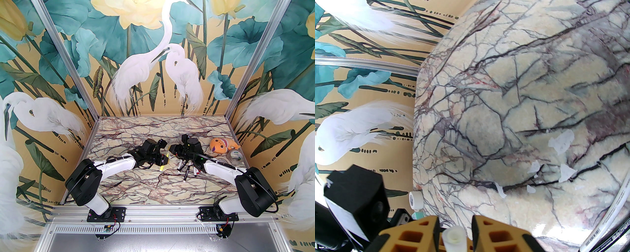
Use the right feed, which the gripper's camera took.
Determine the left-right offset of the white cap located at (454,238) from the fingertips. Answer in a sentence.
The side-to-side move that centers the gripper on the white cap located at (454,238) is 0.4cm to the left.

What depth does the camera see the white cap located at (454,238) at? Answer in a sentence.
In camera coordinates, the white cap located at (454,238) has a depth of 8.8cm.

Determine the vertical component, in the gripper camera image, of the white cap located at (454,238)'s offset from the gripper's pointing line. Answer in a sentence.
The gripper's vertical error to the white cap located at (454,238), expressed in its own frame, is 1.9cm down.

